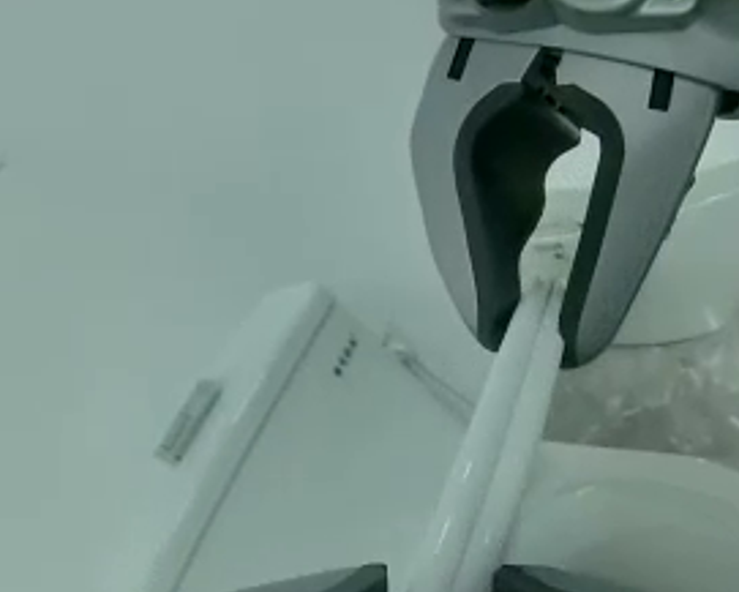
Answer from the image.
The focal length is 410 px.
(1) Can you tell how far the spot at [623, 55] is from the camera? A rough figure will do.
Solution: Depth: 0.10 m.
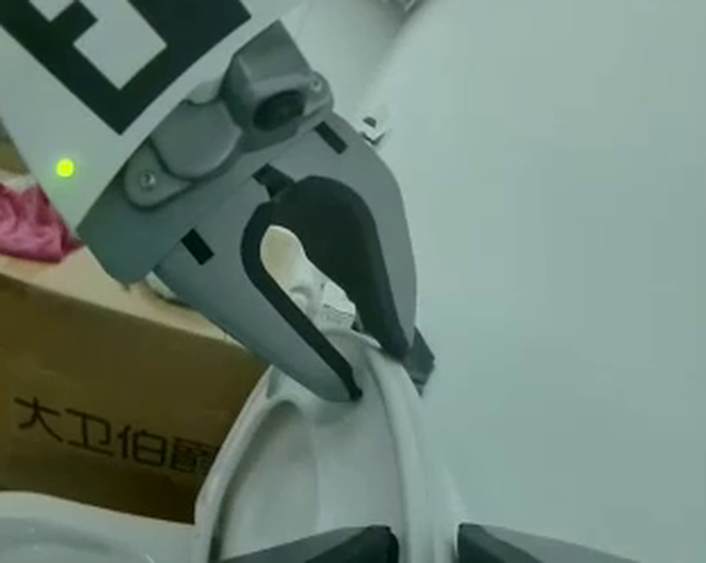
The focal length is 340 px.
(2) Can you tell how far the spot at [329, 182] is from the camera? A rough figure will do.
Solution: Depth: 0.15 m.
